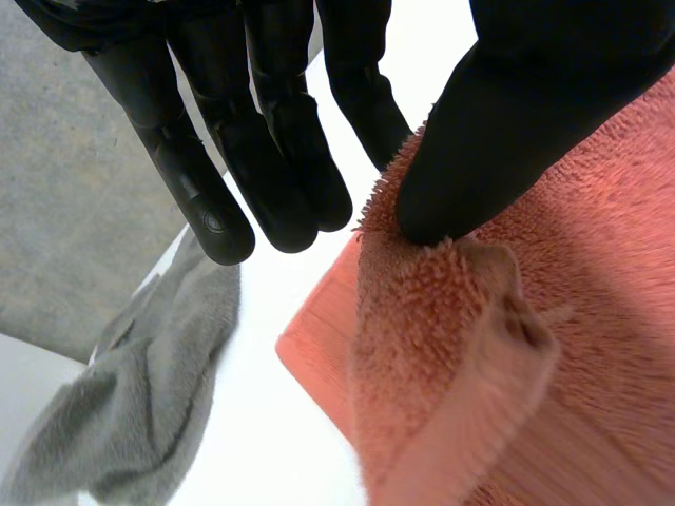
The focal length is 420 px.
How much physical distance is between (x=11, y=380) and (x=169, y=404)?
1.142 feet

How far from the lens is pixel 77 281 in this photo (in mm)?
628

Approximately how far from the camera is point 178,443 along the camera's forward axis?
12.52 inches

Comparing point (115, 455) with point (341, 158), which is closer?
point (115, 455)

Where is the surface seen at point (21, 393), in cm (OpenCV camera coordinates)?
(-39.5, 17.1, 51.2)

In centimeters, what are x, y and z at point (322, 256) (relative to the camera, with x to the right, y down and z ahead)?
(-1.4, 0.0, 34.8)

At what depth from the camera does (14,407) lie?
484 millimetres

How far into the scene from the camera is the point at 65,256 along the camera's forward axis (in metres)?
0.61

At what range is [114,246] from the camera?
0.64 m

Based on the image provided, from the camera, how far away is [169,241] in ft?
2.22

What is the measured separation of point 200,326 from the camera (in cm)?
35.5

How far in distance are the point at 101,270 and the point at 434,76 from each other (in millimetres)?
557

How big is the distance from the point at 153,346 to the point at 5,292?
0.39 m

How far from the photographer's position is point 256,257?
42.8cm

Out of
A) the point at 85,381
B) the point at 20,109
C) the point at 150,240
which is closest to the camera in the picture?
the point at 85,381

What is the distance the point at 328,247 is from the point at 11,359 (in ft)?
1.64

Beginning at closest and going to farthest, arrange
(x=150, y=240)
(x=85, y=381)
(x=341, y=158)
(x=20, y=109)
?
(x=85, y=381) < (x=341, y=158) < (x=20, y=109) < (x=150, y=240)

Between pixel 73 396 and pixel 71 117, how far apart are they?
16.73 inches

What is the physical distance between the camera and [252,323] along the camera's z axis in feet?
1.20

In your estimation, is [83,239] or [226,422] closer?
[226,422]

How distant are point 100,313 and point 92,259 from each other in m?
0.09

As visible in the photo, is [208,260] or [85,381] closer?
[85,381]

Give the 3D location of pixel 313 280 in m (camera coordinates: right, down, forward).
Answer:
(-0.020, 0.020, 0.338)
